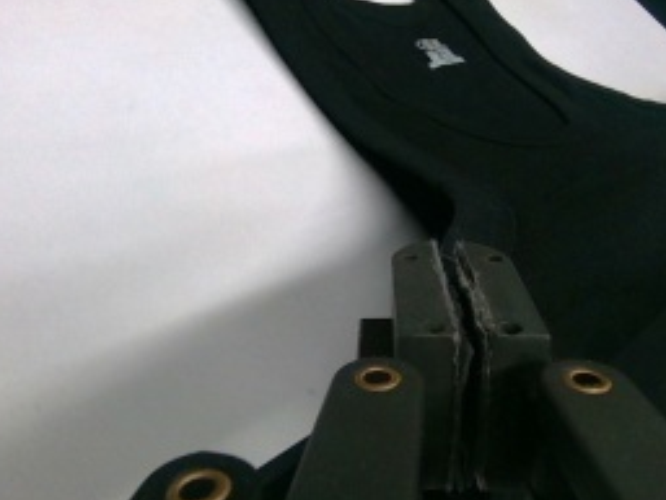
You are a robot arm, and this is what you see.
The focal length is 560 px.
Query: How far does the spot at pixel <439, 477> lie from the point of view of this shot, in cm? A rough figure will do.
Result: It's 8 centimeters away.
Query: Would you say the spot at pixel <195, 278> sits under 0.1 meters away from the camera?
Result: No.
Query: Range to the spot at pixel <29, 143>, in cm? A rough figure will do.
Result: Approximately 19 centimeters.
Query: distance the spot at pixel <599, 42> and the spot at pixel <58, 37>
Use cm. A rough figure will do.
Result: It's about 42 centimeters.
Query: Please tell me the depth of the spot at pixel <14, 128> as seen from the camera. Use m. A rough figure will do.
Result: The camera is 0.19 meters from the spot at pixel <14, 128>.
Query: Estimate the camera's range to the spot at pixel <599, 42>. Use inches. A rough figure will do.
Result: Looks like 18 inches.
